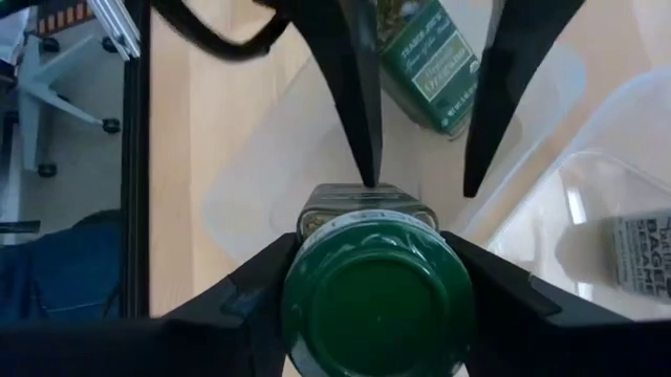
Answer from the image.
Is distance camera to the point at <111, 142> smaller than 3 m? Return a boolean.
True
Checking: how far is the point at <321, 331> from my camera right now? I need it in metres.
About 0.075 m.
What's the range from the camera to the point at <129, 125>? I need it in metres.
About 0.314 m.
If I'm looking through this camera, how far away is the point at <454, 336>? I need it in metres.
About 0.076 m.
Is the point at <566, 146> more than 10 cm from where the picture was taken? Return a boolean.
True
